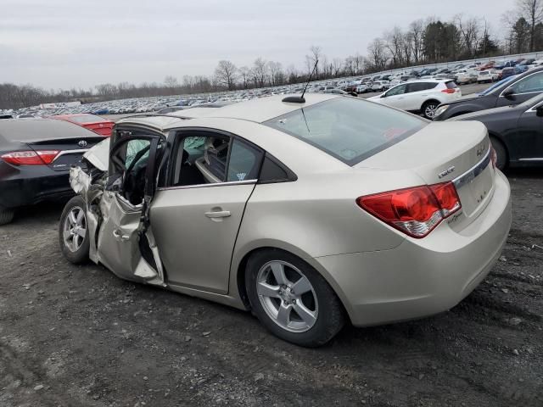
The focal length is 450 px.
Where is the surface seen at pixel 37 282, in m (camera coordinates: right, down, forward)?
(-2.23, 0.76, 4.29)

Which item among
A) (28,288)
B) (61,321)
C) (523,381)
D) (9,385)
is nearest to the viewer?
(523,381)

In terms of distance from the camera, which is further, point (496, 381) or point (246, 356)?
point (246, 356)

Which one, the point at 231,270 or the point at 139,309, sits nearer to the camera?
the point at 231,270

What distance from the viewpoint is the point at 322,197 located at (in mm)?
2393

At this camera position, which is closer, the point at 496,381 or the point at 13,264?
the point at 496,381

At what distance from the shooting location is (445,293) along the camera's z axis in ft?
7.39

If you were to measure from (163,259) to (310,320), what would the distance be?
4.24ft

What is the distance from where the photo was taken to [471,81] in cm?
5084

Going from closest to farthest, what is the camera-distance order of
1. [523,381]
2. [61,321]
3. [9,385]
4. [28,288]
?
[523,381], [9,385], [61,321], [28,288]

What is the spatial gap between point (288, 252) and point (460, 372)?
1.13 metres

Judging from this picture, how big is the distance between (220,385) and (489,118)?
536cm

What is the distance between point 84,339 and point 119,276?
742 mm

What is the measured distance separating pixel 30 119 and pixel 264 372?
612cm

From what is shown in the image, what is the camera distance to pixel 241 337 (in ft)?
9.91

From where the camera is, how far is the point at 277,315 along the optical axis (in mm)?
2840

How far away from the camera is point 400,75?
7619 centimetres

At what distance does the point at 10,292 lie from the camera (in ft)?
13.5

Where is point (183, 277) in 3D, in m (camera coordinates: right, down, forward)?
(-0.64, 0.54, 3.30)

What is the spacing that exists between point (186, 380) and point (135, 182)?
1828mm

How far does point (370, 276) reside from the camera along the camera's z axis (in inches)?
91.4

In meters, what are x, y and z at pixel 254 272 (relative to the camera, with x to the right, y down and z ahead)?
(-0.10, 0.43, 2.80)

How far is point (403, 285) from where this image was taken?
89.3 inches
